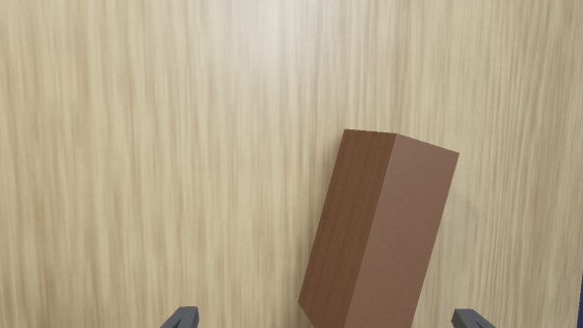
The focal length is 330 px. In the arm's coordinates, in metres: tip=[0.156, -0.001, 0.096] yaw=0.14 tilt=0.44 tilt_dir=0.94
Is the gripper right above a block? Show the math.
Block: pixel (376, 231)
Going straight down, the gripper lands at: (225, 180)
Error right in the picture ≈ 0.090 m
Error up in the picture ≈ -0.026 m
Picture right, in the arm's axes = (cos(yaw), sin(yaw)) = (cos(0.14), sin(0.14)) = (0.990, 0.140)
Picture up, in the arm's axes = (-sin(yaw), cos(yaw)) = (-0.140, 0.990)
Move = error right × picture right + error up × picture up = 0.090 × (0.990, 0.140) + (-0.026) × (-0.140, 0.990) = (0.093, -0.013) m
Target = tip + move = (0.156, -0.001) + (0.093, -0.013) = (0.249, -0.014) m
Length of the move = √(0.093² + (-0.013)²) = 0.094 m
Lined up (within 0.02 m)? 0.094 ≥ 0.02, so no
